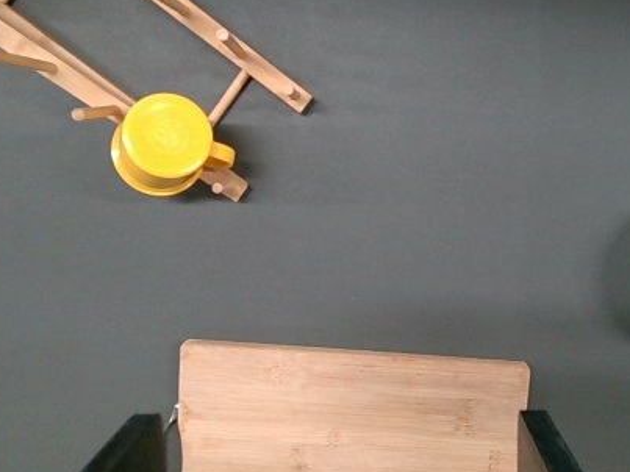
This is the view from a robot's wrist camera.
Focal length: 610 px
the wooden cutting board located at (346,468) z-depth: 23.1 inches.
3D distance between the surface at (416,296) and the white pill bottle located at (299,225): Not in frame.
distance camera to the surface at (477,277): 22.1 inches.
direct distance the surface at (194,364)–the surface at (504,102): 15.0 inches.
